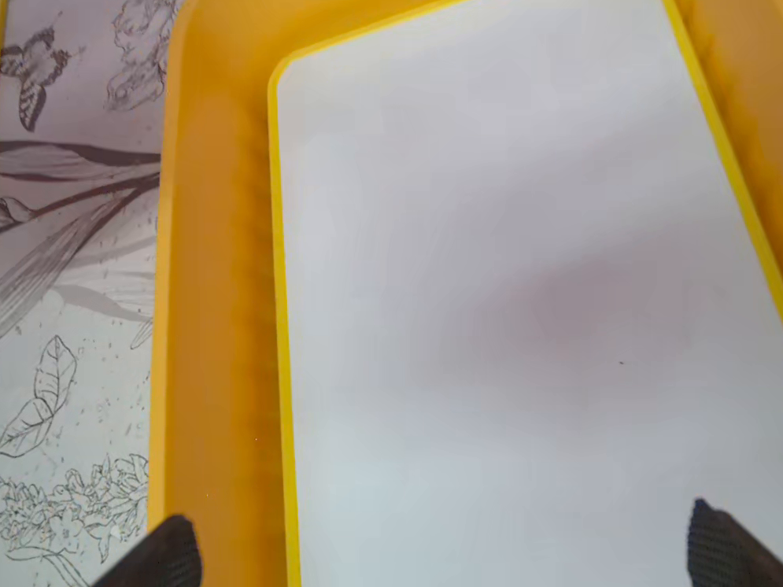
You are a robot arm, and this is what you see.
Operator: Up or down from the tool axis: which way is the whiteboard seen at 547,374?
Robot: Down
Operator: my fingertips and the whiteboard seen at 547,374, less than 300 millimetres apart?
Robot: Yes
